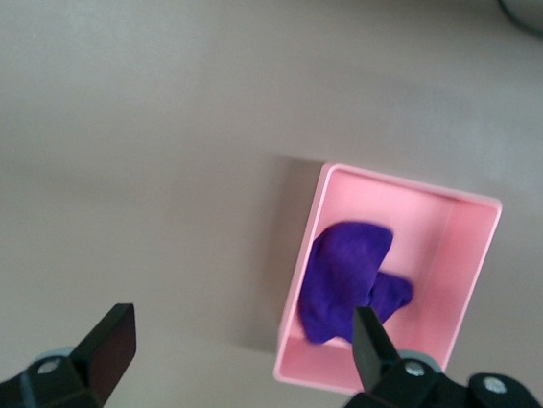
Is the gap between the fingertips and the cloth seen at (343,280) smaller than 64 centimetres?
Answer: Yes
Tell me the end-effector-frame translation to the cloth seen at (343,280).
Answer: Right by 12.4 centimetres; down by 14.3 centimetres; forward by 39.1 centimetres
